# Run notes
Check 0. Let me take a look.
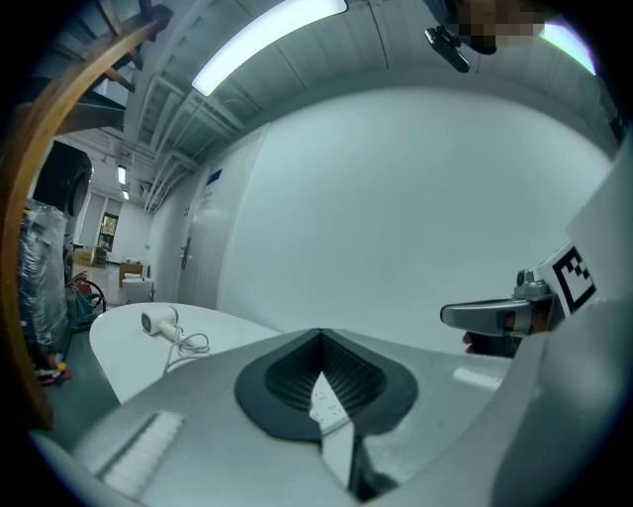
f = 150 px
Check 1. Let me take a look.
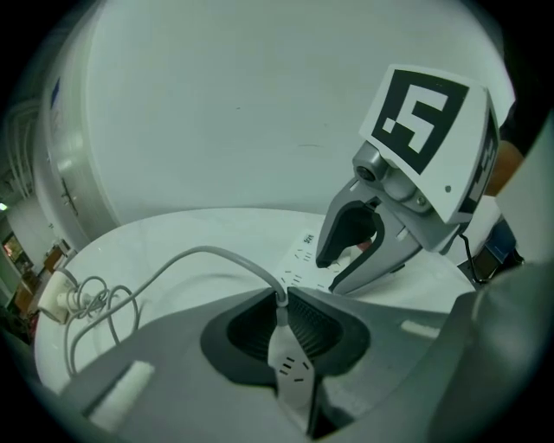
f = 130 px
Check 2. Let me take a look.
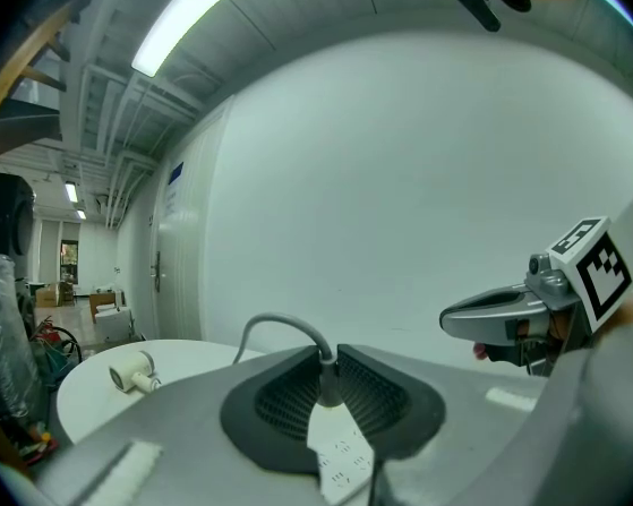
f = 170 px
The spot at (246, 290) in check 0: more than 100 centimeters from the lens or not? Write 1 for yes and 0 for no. 0
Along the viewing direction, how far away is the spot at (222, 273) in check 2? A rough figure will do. 67 centimeters.
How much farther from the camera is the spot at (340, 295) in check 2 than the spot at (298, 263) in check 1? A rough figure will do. 27 centimeters.
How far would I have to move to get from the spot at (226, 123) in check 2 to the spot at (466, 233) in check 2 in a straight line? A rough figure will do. 118 centimeters.
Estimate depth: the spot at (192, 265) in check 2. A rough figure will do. 80 centimeters.
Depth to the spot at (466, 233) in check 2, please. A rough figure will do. 31 centimeters.
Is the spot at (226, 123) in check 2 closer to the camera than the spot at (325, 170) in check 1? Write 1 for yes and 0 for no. 0
